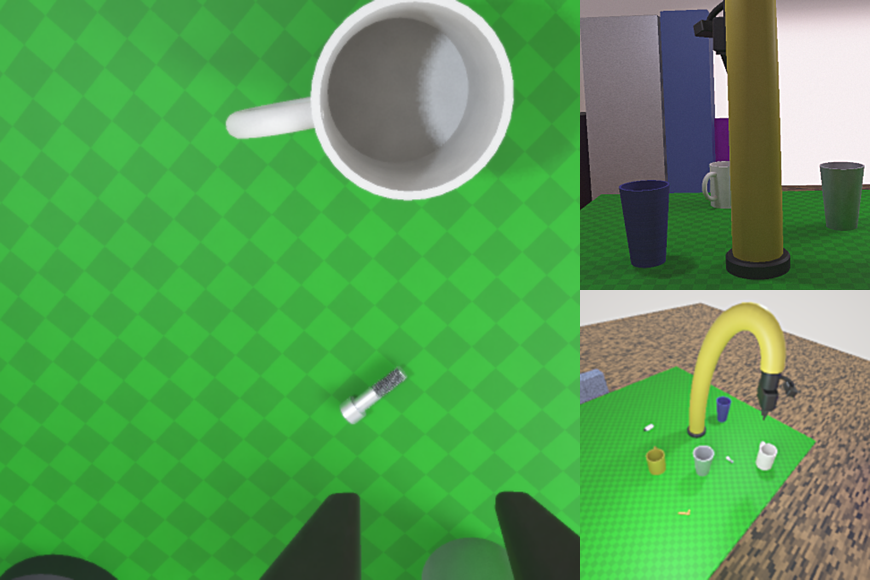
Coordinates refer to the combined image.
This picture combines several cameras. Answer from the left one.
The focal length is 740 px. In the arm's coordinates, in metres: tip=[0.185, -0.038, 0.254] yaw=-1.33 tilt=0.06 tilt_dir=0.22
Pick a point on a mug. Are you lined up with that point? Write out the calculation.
Mug: at (401, 98)
Where the gripper would land: (377, 211)
Error right in the picture ≈ 0.012 m
Error up in the picture ≈ 0.053 m
Picture right, in the arm's axes = (cos(yaw), sin(yaw)) = (cos(-1.33), sin(-1.33)) = (0.238, -0.971)
Picture up, in the arm's axes = (-sin(yaw), cos(yaw)) = (0.971, 0.238)
Move = error right * picture right + error up * picture up = 0.012 * (0.238, -0.971) + 0.053 * (0.971, 0.238) = (0.054, 0.001) m
New position = tip + move = (0.185, -0.038) + (0.054, 0.001) = (0.239, -0.037) m
Length of the move = sqrt(0.054^2 + 0.001^2) = 0.054 m
Lined up (within 0.02 m)? 0.054 >= 0.02, so no
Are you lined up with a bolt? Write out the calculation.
Bolt: at (370, 395)
Where the gripper would land: (377, 211)
Error right in the picture ≈ -0.006 m
Error up in the picture ≈ -0.090 m
Picture right, in the arm's axes = (cos(yaw), sin(yaw)) = (cos(-1.33), sin(-1.33)) = (0.238, -0.971)
Picture up, in the arm's axes = (-sin(yaw), cos(yaw)) = (0.971, 0.238)
Move = error right * picture right + error up * picture up = -0.006 * (0.238, -0.971) + (-0.090) * (0.971, 0.238) = (-0.089, -0.016) m
New position = tip + move = (0.185, -0.038) + (-0.089, -0.016) = (0.096, -0.054) m
Length of the move = sqrt((-0.089)^2 + (-0.016)^2) = 0.090 m
Lined up (within 0.02 m)? 0.090 >= 0.02, so no
